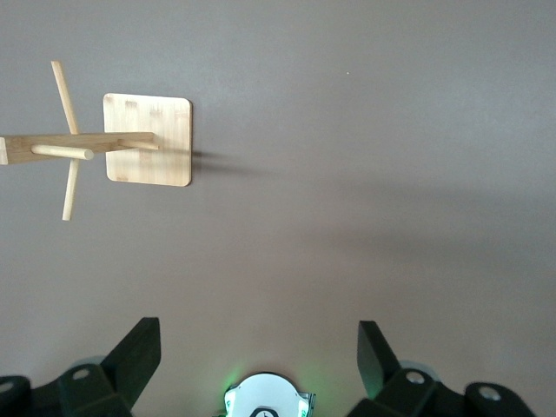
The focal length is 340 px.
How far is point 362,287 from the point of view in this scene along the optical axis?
2.239ft

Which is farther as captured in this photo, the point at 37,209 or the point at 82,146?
the point at 37,209

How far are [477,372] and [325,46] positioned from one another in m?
0.73

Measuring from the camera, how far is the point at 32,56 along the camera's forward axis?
23.75 inches

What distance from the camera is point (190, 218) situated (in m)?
0.66

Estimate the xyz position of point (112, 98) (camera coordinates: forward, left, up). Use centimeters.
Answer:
(60.6, 30.5, 20.6)

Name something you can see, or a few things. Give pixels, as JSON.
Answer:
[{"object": "upright post", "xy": [79, 146]}]

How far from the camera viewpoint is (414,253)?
660 millimetres

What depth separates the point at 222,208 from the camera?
0.66 meters

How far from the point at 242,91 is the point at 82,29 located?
0.985 ft

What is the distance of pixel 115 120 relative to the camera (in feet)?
2.02

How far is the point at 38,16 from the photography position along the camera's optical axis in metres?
0.59

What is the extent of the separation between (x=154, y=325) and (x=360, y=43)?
22.78 inches

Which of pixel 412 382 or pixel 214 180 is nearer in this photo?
pixel 412 382

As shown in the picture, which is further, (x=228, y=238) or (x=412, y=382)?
(x=228, y=238)

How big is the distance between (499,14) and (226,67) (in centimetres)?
46.5

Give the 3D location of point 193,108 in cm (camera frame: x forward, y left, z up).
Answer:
(61.2, 15.9, 19.0)

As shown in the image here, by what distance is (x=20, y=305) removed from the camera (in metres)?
0.73
